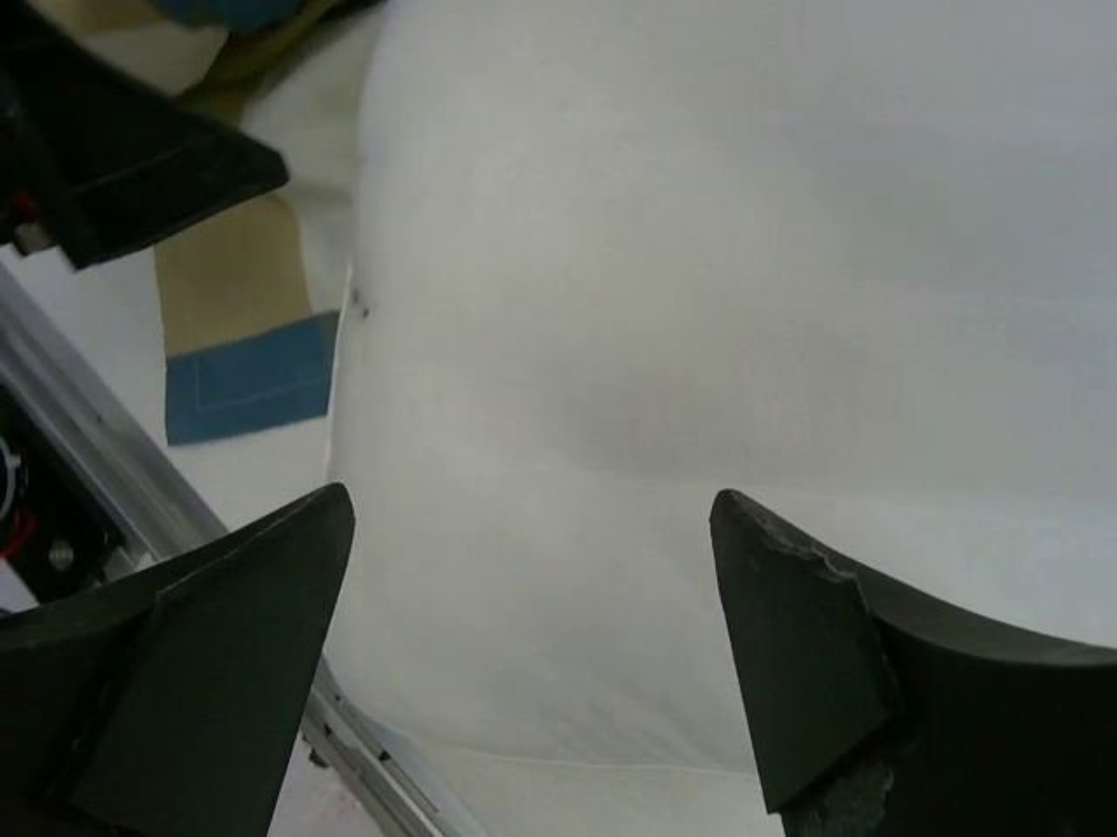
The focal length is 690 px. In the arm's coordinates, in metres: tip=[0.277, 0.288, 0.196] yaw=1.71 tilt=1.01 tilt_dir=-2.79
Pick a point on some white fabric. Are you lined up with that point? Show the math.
White fabric: at (777, 251)
Going straight down, the gripper lands at: (637, 498)
Error right in the picture ≈ 0.051 m
Error up in the picture ≈ 0.090 m
Picture right, in the arm's axes = (cos(yaw), sin(yaw)) = (cos(1.71), sin(1.71)) = (-0.139, 0.990)
Picture up, in the arm's axes = (-sin(yaw), cos(yaw)) = (-0.990, -0.139)
Move = error right · picture right + error up · picture up = 0.051 · (-0.139, 0.990) + 0.090 · (-0.990, -0.139) = (-0.096, 0.038) m
New position = tip + move = (0.277, 0.288) + (-0.096, 0.038) = (0.181, 0.326) m
Length of the move = √((-0.096)² + 0.038²) = 0.103 m
Lined up (within 0.02 m)? 0.103 ≥ 0.02, so no
